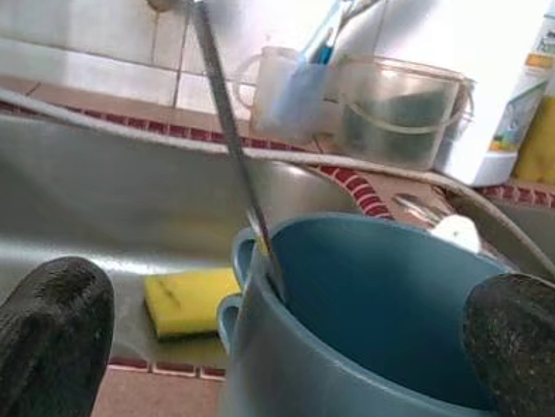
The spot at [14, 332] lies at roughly 6.9 cm from the camera.
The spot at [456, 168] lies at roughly 57.7 cm from the camera.
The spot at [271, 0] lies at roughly 57.7 cm from the camera.
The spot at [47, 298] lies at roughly 8.0 cm from the camera.
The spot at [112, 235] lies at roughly 56.0 cm from the camera.
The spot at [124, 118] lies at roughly 53.4 cm from the camera.
